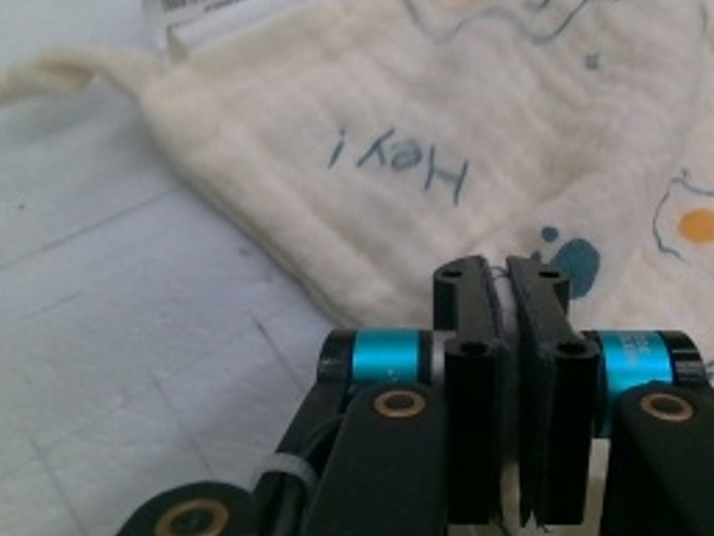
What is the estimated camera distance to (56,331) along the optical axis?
11.1 centimetres

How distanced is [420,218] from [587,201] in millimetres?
34

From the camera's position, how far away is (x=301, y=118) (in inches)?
4.54

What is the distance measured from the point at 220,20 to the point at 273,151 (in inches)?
1.29

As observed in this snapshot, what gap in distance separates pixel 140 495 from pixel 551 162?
0.10 meters

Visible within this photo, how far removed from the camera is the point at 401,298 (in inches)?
3.93

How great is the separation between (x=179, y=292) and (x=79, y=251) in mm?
19

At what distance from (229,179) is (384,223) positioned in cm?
2.7

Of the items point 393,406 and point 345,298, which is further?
point 345,298

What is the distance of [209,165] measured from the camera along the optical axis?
0.355 feet

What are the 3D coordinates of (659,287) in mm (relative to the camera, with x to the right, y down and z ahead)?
(59, 4, 111)

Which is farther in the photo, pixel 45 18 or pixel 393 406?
pixel 45 18

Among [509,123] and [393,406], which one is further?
[509,123]

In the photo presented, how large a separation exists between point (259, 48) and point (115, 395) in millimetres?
69

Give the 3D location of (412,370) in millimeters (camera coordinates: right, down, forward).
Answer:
(8, 14, 79)

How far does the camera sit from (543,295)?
85 millimetres

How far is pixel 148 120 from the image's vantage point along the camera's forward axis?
0.390 ft

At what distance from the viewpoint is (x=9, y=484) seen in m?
0.10

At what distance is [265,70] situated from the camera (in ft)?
0.39

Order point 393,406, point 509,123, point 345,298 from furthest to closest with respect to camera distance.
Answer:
point 509,123 → point 345,298 → point 393,406

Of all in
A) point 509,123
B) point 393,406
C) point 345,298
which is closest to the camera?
point 393,406

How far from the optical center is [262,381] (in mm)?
111

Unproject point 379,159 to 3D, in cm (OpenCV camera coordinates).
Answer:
(0.4, -2.0, 11.2)
